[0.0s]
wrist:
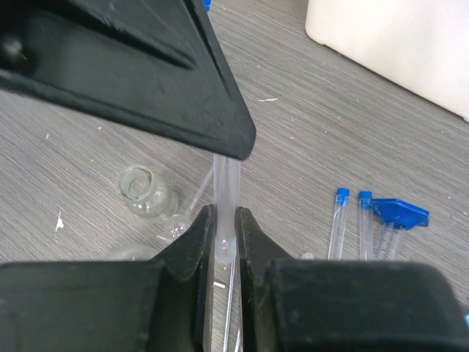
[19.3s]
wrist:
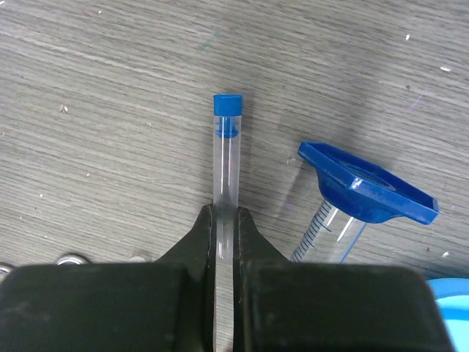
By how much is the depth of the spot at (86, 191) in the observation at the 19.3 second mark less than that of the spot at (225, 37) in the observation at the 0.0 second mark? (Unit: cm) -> 25.4cm
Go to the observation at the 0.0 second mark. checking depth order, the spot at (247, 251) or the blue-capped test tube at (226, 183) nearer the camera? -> The spot at (247, 251)
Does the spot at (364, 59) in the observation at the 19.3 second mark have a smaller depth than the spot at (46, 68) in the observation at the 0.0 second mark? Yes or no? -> No
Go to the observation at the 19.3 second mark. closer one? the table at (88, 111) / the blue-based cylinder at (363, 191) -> The blue-based cylinder
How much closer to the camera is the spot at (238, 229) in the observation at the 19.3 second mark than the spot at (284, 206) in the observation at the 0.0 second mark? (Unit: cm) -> 21.3cm
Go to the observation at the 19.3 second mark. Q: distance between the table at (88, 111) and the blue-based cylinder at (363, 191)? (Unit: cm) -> Around 13.2cm
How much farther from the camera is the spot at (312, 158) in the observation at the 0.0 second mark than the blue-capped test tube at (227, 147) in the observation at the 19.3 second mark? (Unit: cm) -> 20.7cm
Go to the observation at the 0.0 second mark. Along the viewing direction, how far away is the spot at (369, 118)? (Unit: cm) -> Around 35.5cm
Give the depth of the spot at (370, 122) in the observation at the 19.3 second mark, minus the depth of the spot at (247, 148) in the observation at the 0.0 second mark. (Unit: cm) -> 3.0cm
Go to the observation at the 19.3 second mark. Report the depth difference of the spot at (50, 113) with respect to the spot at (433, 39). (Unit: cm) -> Around 2.7cm
